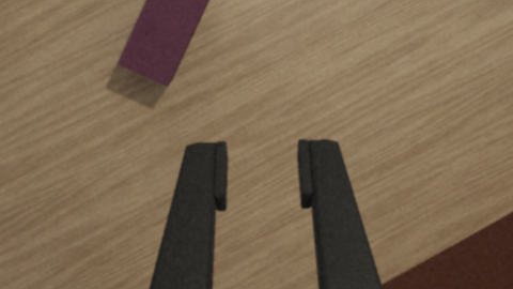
The jaws are nearer to one of the block and point (86, 192), namely the block.
Measured against the claw, point (296, 105) lies right.
Point (313, 126) appears at a camera distance of 47.8 cm.
